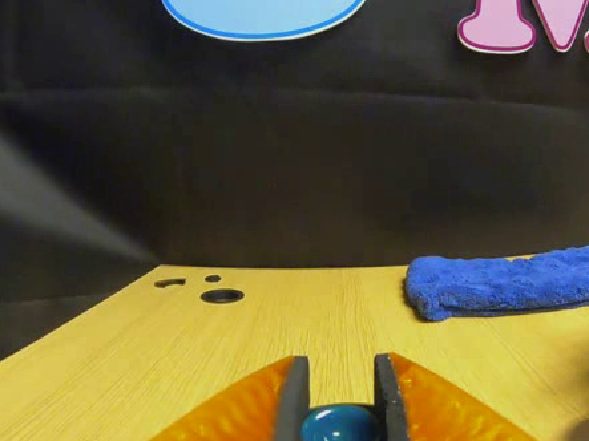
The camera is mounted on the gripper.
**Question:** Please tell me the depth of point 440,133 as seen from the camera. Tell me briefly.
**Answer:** Looking through the camera, point 440,133 is about 53.8 cm away.

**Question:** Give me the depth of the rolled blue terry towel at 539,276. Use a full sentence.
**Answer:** In camera coordinates, the rolled blue terry towel at 539,276 has a depth of 45.5 cm.

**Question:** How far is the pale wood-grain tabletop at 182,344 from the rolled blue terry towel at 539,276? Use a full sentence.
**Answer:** The direct distance between the pale wood-grain tabletop at 182,344 and the rolled blue terry towel at 539,276 works out to 41.1 cm.

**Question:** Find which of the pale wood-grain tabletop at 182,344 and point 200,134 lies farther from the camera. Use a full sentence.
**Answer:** In this photo, of the pale wood-grain tabletop at 182,344 and point 200,134, the more distant one is point 200,134.

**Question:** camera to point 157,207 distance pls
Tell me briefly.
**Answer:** Point 157,207 is at a depth of 59.7 cm.

